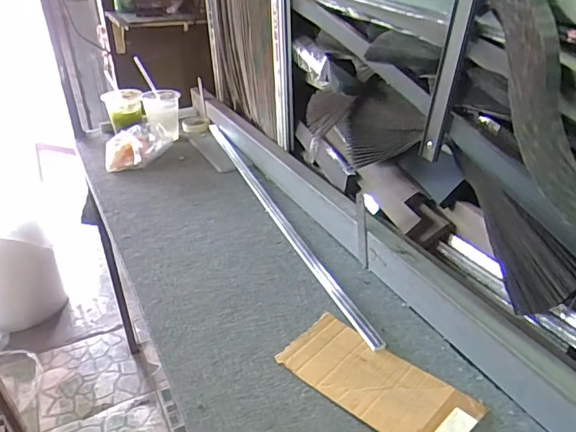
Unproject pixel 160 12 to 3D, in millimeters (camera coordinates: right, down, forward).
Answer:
(-461, -735, 1754)

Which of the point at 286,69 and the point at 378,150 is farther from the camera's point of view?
the point at 286,69

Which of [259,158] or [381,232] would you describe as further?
[259,158]

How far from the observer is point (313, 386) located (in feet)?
2.31

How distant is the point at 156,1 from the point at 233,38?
2.186 ft

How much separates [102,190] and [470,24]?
0.99 metres

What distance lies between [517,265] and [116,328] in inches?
83.63

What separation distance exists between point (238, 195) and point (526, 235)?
2.478ft

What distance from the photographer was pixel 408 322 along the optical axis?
83.5 cm

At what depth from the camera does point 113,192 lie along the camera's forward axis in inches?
50.38

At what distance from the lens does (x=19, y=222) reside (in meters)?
2.39

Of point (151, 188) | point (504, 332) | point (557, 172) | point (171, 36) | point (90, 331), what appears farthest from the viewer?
point (90, 331)

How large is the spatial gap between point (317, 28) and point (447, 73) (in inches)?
17.72

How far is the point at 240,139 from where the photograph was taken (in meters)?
1.50

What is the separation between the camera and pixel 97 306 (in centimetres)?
259.5

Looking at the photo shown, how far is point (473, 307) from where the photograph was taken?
739 millimetres

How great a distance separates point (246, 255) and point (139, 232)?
277mm

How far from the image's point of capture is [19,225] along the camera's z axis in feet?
7.78

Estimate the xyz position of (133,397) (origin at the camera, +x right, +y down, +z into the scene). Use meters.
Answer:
(-0.641, 0.749, 2.005)

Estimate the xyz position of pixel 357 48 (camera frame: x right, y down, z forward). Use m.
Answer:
(0.136, -0.329, 0.954)

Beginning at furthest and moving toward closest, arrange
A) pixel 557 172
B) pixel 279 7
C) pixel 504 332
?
pixel 279 7 → pixel 504 332 → pixel 557 172

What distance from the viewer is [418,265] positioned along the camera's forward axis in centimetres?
83.0

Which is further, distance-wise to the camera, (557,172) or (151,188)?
(151,188)
